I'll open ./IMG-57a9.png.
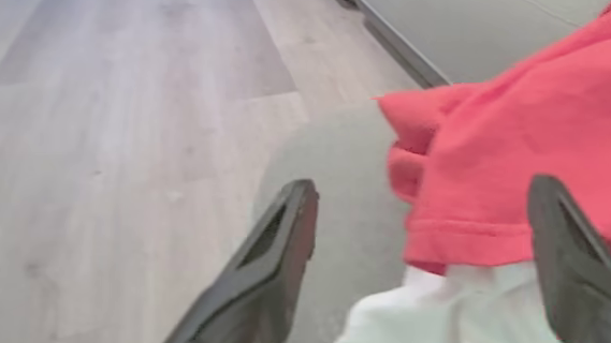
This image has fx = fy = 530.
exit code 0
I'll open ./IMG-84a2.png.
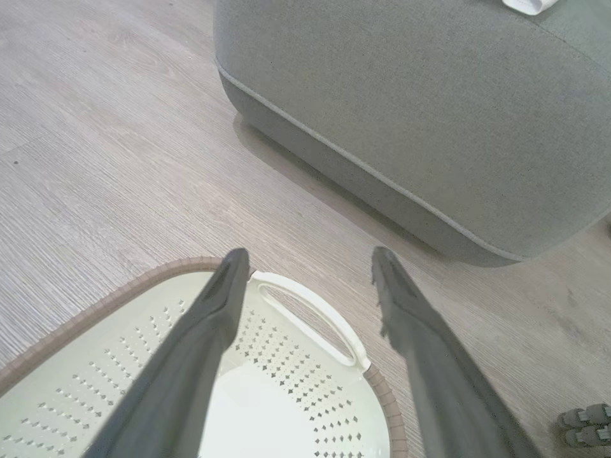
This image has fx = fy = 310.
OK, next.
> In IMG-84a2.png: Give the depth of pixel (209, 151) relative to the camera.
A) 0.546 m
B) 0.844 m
A)
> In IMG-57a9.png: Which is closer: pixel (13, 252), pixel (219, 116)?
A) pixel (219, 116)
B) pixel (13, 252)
B)
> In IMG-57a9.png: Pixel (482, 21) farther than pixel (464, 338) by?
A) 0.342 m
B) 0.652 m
B)
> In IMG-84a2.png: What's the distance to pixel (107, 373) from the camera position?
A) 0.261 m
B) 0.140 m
A)
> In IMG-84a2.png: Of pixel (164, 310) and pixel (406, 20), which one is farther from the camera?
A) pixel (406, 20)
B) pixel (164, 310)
A)
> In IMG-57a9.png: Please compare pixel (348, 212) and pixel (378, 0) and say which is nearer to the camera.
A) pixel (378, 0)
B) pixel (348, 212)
B)
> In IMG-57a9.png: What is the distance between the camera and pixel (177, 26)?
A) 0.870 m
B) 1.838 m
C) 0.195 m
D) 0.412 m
B)
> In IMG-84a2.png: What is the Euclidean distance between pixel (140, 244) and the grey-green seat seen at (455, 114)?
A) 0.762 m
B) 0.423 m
B)
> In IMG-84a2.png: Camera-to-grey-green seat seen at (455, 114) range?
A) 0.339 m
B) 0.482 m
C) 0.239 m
A)
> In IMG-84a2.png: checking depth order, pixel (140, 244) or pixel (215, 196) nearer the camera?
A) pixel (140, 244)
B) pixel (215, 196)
A)
